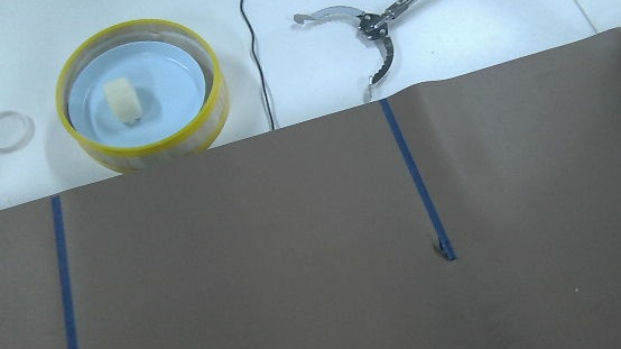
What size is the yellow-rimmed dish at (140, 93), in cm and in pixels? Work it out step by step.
True size ≈ 18.5 cm
Edges: (59, 114), (221, 70)
Apparent size = √((221 − 59)² + (114 − 70)²) = 168 px
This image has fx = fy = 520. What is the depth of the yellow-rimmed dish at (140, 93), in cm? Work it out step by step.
Depth = focal length × true size ÷ apparent size = 520 × 18.5 ÷ 168 = 57.3 cm
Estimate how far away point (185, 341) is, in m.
0.51
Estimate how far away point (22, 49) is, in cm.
67.4
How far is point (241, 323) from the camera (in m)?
0.52
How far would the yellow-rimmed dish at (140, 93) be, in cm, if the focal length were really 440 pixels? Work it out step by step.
Depth = focal length × true size ÷ apparent size = 440 × 18.5 ÷ 168 = 48.5 cm
